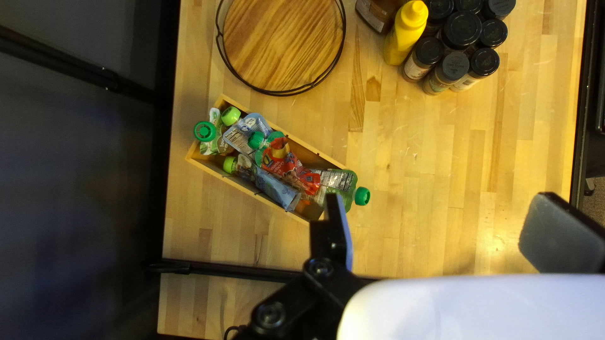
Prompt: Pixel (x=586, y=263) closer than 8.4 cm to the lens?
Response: No.

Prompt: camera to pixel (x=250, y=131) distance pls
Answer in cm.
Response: Approximately 56.3 cm.

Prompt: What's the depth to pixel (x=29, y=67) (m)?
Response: Approximately 0.539 m.

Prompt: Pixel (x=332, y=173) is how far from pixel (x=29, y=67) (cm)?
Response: Approximately 53.1 cm.

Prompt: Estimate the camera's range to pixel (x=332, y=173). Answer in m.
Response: Approximately 0.588 m.

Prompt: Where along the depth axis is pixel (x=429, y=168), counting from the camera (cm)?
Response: Approximately 62.8 cm.

